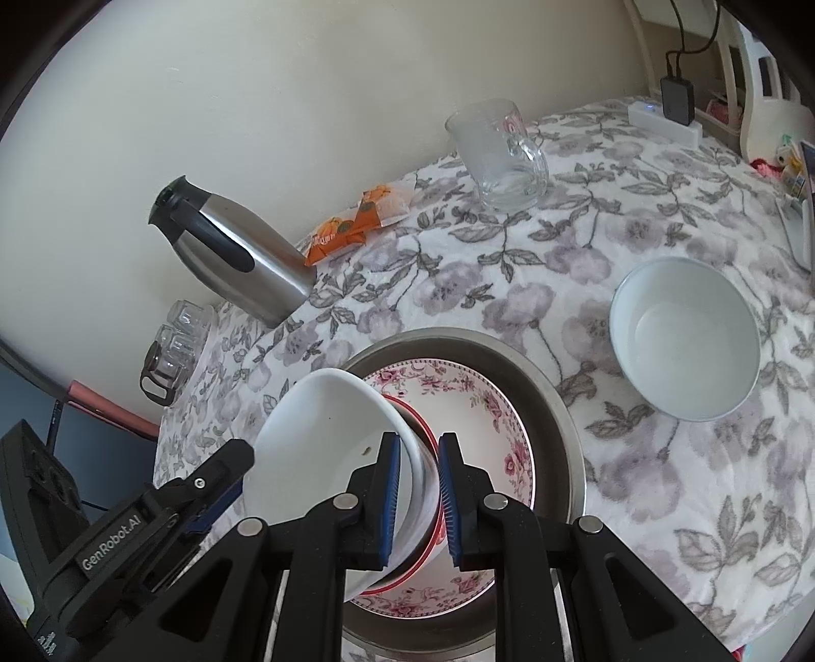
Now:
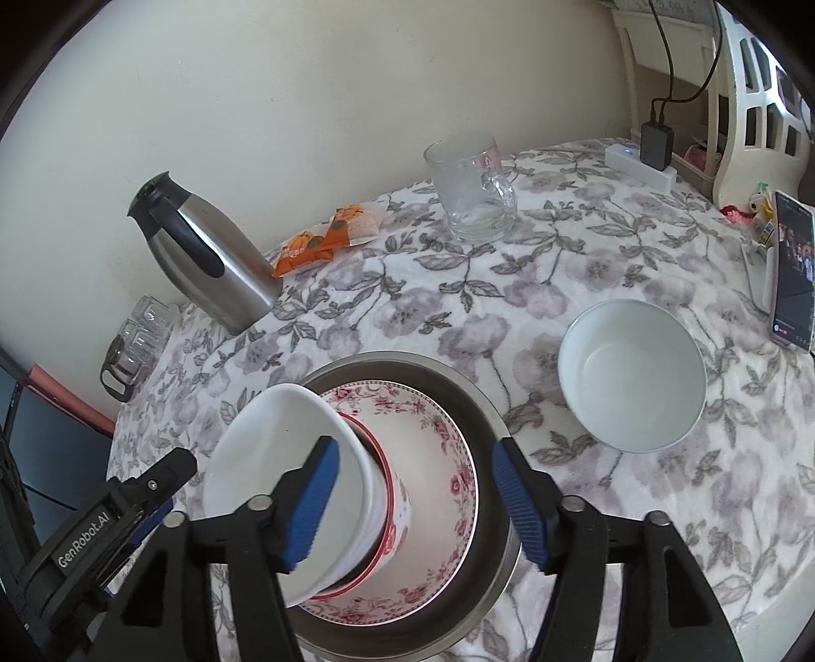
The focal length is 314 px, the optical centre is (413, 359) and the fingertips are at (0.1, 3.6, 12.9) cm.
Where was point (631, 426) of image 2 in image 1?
[688, 393]
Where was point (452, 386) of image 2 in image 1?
[501, 360]
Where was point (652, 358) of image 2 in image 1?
[703, 319]
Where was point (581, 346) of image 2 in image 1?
[631, 309]
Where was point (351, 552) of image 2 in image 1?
[405, 543]
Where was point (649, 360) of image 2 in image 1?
[700, 322]
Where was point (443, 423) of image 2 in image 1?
[495, 399]
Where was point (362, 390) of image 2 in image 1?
[407, 371]
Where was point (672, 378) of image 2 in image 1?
[725, 340]
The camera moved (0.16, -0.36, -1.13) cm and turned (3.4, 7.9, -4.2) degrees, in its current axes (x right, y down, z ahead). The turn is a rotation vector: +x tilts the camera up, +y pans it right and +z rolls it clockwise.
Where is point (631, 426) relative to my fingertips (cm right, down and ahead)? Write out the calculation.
Match in image 1: (688, 393)
Lens distortion: too large to triangulate
Estimated depth ≈ 18.2 cm
Right of the camera ≈ 15.7 cm
Down from the camera ≈ 4.8 cm
Offset = (right, down, depth) - fingertips = (15.7, 4.8, 18.2) - (0.1, 3.6, 12.9) = (15.6, 1.2, 5.3) cm
Between the fingers? no
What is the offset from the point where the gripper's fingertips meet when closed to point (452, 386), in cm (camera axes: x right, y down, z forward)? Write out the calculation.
Match in image 1: (501, 360)
Lens distortion: small
Corrected for the turn = (501, 360) rotated by (-3.4, -7.9, 4.2) degrees = (455, 383)
Disparity in x = 455 - 452 = 3 px, too small to triangulate
Estimated depth ≈ 20.8 cm
Right of the camera = (x - centre x) * depth / focal length = (452 - 413) * 20.8 / 314 = 2.6 cm
Down from the camera = (y - centre y) * depth / focal length = (386 - 359) * 20.8 / 314 = 1.8 cm
Offset = (right, down, depth) - fingertips = (2.6, 1.8, 20.8) - (0.1, 3.6, 12.9) = (2.5, -1.8, 7.9) cm
Between the fingers? no
